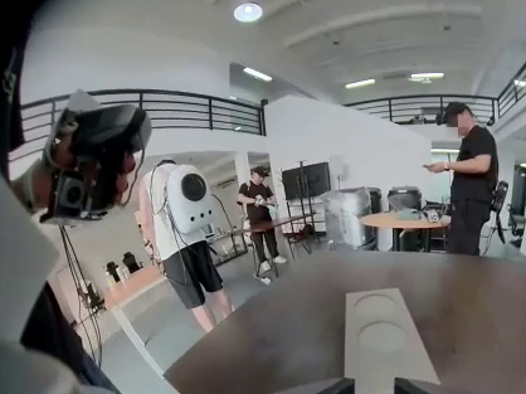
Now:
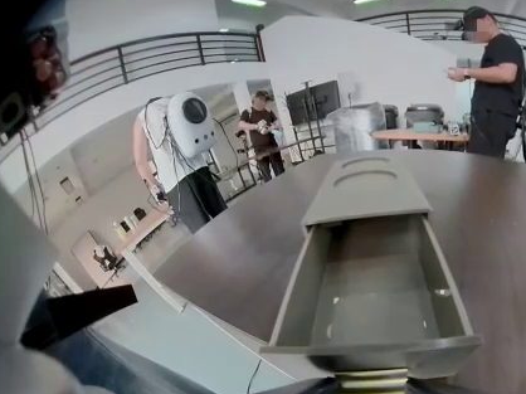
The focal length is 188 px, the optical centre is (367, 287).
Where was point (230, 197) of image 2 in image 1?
[221, 261]
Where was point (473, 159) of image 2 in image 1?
[454, 259]
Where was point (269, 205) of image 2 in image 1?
[281, 320]
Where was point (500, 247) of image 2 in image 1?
[485, 377]
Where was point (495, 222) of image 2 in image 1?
[480, 349]
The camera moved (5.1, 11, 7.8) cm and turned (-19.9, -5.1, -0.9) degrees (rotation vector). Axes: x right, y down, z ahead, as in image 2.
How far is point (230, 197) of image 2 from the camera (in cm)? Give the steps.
Same point in image 1: (221, 261)
Lens distortion: too large to triangulate
Estimated depth ≈ 344.5 cm
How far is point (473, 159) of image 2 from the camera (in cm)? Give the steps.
Same point in image 1: (454, 259)
Lens distortion: too large to triangulate
Estimated depth ≈ 50.8 cm
